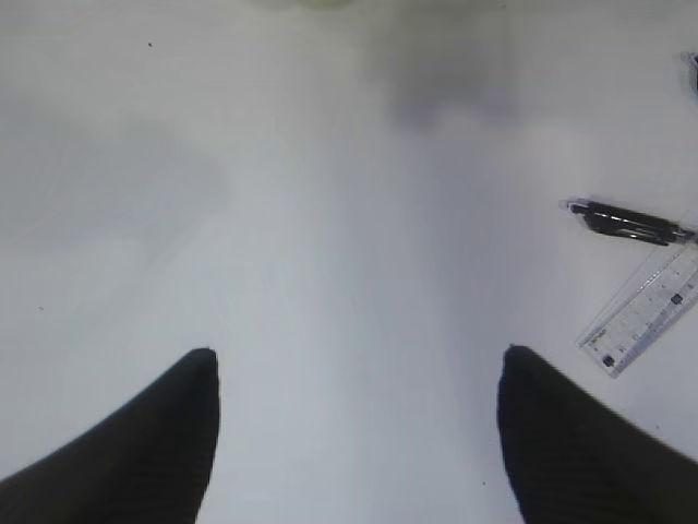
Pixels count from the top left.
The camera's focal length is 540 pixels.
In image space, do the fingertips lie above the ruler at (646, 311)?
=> No.
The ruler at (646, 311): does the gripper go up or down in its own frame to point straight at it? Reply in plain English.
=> You'd move down.
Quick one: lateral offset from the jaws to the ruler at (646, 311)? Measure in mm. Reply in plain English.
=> Looks like 163 mm right.
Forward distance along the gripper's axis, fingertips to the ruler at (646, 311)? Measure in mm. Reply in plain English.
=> 171 mm forward.
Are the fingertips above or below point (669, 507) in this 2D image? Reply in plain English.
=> In the 2D image, the fingertips are above point (669, 507).
